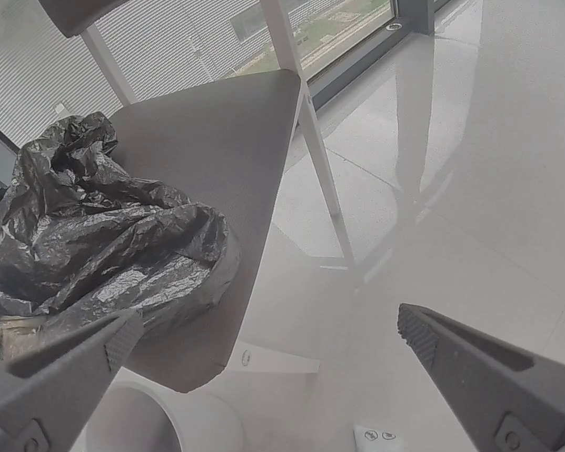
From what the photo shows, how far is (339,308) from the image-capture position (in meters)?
0.584

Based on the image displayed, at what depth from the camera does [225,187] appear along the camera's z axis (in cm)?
23.1

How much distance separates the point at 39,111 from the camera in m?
0.450

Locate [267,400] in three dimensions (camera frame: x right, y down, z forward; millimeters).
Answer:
(-27, 366, 533)

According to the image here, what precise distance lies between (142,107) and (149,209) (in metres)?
0.293

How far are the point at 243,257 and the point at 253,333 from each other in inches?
18.46

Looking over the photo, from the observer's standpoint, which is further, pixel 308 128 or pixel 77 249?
pixel 308 128

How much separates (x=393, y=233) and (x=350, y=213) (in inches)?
4.64

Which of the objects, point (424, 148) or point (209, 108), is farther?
point (424, 148)

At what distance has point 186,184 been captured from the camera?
24.7cm

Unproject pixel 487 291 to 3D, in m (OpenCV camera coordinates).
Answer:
(0.422, 0.150, 0.494)

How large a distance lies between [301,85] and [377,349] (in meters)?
0.501

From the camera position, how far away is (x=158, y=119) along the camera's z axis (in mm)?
342

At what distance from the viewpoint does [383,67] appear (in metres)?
0.927

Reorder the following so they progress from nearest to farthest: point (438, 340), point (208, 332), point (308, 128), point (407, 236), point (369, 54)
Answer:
point (438, 340)
point (208, 332)
point (308, 128)
point (407, 236)
point (369, 54)

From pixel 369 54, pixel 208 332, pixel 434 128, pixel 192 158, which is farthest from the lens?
pixel 369 54

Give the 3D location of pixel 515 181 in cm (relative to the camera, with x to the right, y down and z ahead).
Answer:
(59.5, -8.7, 56.5)

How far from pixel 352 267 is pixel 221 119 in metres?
0.455

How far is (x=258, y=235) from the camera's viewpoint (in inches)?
8.38

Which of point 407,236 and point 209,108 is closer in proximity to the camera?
point 209,108

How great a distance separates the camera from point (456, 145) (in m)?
0.670

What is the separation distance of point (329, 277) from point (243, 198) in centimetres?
44.7

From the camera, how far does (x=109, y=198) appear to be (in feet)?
0.670
